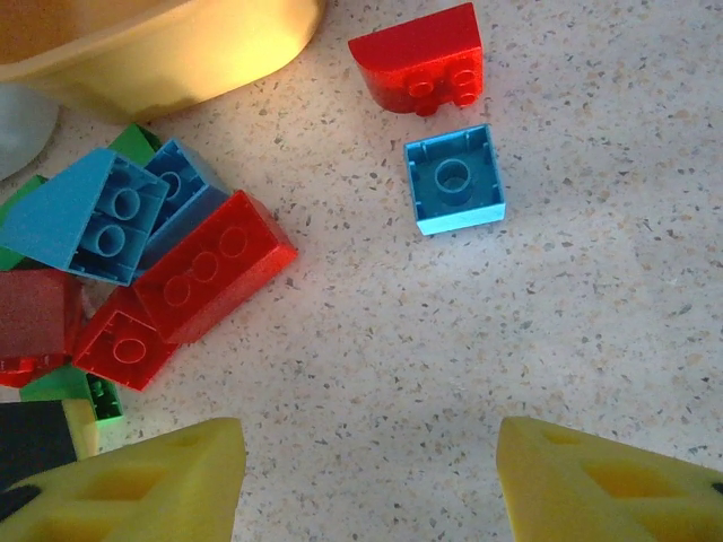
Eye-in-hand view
Between point (451, 175) and point (199, 414), the more distant from the lens is point (199, 414).
Between the blue brick at (455, 181) and point (148, 422), the more distant from the lens is point (148, 422).
Measured from the camera, point (357, 252) is 188 millimetres away.
Point (357, 252) and the blue brick at (455, 181) sit about 50 millimetres from each other.
